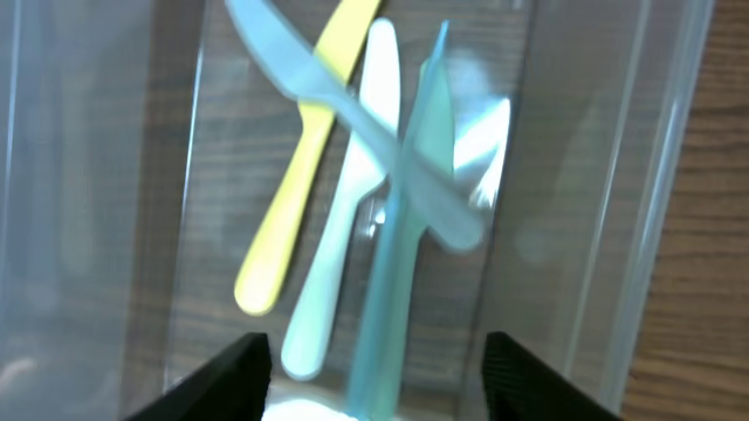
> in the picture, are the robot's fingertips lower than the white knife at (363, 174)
Yes.
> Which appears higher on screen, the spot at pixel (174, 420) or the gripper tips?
In the camera image, the gripper tips appear higher than the spot at pixel (174, 420).
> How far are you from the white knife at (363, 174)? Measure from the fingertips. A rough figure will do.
I'd put it at 10 cm.
